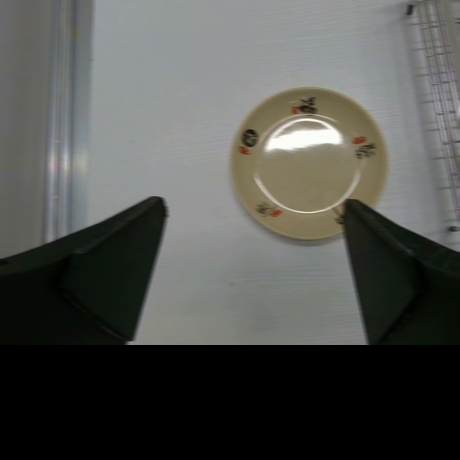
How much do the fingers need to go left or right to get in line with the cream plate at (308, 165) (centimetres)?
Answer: 5.0 to the right
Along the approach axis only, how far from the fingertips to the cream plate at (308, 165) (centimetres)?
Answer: 13.3
